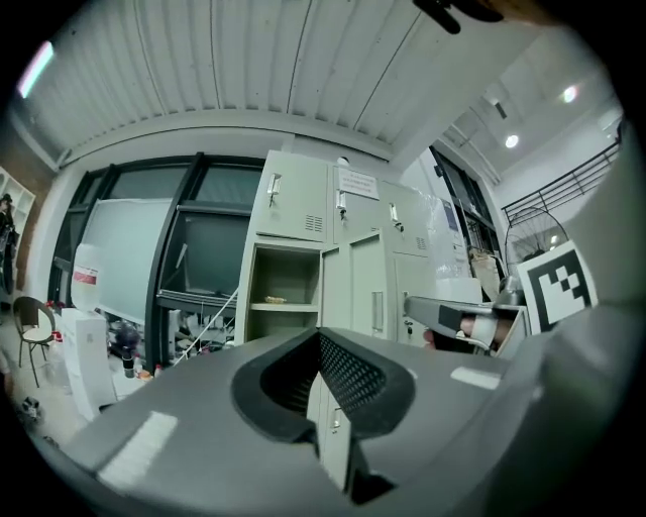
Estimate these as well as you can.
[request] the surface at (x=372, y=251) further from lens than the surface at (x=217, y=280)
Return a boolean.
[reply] false
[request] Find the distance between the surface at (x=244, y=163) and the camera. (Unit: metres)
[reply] 1.459
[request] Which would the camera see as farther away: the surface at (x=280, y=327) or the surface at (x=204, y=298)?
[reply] surface at (x=204, y=298)
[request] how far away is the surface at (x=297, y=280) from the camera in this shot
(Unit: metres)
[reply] 0.930
